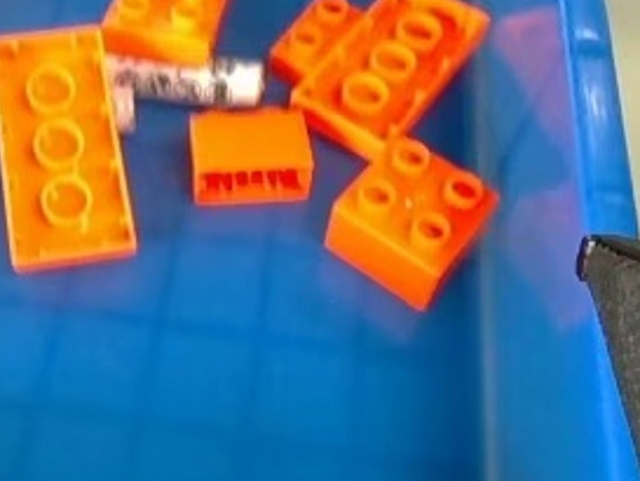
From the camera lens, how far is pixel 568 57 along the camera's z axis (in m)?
0.203

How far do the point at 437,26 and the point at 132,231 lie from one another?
10.7 cm

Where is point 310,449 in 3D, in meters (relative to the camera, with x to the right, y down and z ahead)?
(-0.003, 0.045, 0.203)

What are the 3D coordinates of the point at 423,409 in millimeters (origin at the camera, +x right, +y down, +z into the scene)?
(22, 37, 211)

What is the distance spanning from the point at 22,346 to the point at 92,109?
0.059 meters

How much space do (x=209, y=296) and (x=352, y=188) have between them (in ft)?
0.139

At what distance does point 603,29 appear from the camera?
0.210 meters

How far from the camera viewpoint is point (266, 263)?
22.4 cm

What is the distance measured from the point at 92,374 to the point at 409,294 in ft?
0.247

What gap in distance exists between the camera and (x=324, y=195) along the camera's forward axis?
236 mm

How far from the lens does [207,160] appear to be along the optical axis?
0.224 meters

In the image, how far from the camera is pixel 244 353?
21.2 centimetres

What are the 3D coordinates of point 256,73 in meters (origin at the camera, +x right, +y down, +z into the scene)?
(-0.017, -0.044, 0.240)

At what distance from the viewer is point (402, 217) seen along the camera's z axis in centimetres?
22.0

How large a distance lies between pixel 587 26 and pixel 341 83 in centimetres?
6.5

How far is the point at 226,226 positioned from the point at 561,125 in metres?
0.081

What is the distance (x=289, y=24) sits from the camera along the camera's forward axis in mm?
267

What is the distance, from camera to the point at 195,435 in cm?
20.0
